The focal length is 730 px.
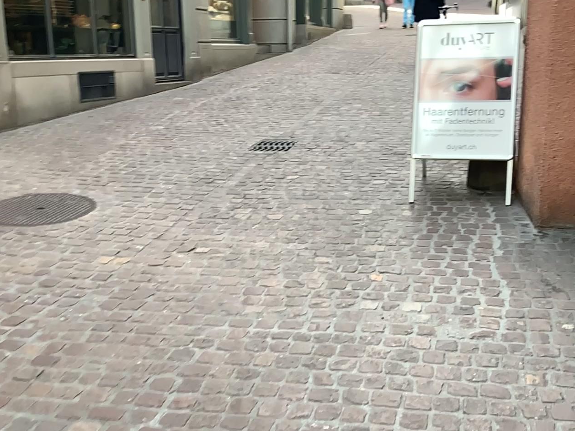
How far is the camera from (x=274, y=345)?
9.87 ft

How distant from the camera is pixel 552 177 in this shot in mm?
4007

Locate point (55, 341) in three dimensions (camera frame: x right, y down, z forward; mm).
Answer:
(-995, 544, 3145)

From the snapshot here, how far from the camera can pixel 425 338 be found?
2.98m

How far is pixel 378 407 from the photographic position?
252 centimetres

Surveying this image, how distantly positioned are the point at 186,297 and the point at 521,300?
157 cm

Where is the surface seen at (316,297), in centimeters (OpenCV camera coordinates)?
(14, 39, 345)

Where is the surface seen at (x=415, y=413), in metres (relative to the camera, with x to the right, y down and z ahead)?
(0.43, 0.67, 2.46)

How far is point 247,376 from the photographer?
109 inches

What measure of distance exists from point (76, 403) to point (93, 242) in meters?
1.84

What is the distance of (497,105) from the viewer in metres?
4.55

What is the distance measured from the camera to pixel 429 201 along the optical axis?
15.5ft

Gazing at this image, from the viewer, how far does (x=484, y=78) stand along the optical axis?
458 cm

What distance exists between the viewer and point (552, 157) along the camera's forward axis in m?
3.98
